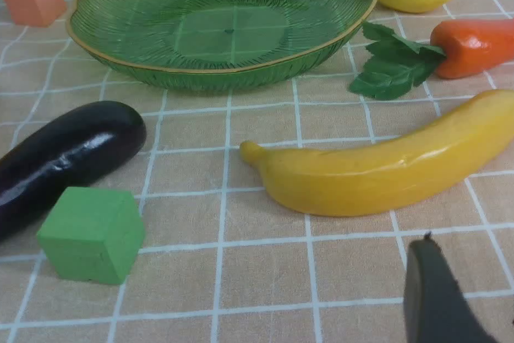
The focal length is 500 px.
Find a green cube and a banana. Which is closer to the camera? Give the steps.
Green cube: pixel (92, 230), depth ≈ 23.6 cm
Banana: pixel (371, 179), depth ≈ 26.0 cm
Depths: 23.6 < 26.0
Closer to the camera: green cube
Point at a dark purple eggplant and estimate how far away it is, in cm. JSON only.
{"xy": [88, 142], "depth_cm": 29.0}
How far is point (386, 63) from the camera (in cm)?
36.6
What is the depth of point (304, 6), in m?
0.469
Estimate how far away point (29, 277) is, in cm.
26.2
